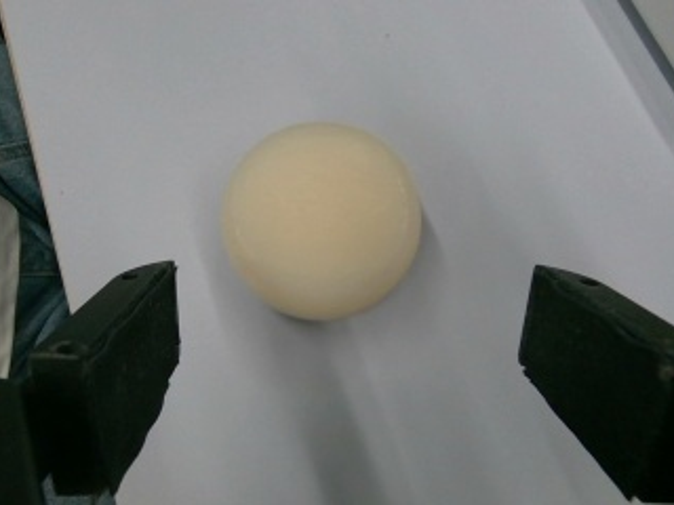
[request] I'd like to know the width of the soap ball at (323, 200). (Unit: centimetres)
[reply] Somewhere near 6.3 cm.
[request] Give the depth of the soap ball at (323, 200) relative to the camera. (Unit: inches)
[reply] 5.6 in or so.
